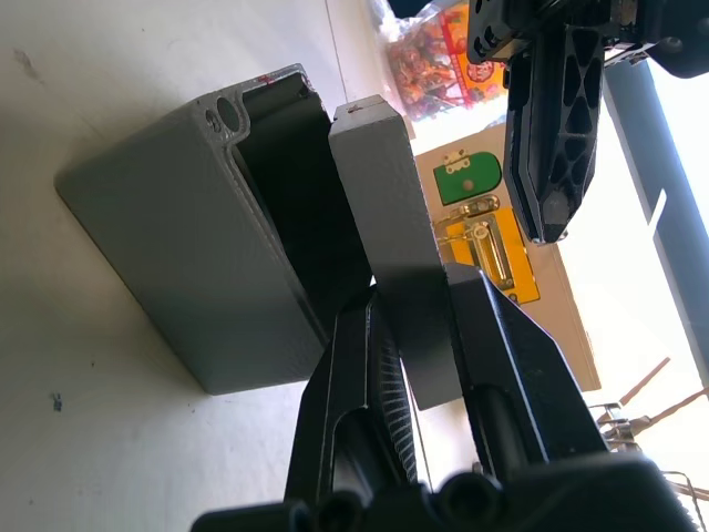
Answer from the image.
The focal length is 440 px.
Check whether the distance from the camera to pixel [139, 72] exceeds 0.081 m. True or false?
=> true
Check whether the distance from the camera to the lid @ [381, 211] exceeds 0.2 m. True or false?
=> false
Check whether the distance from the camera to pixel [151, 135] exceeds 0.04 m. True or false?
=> true
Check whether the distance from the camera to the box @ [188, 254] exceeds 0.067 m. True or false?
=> true
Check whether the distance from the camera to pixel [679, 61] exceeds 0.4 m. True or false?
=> false
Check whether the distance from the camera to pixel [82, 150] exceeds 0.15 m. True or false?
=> false
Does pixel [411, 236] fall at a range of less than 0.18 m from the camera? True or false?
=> true
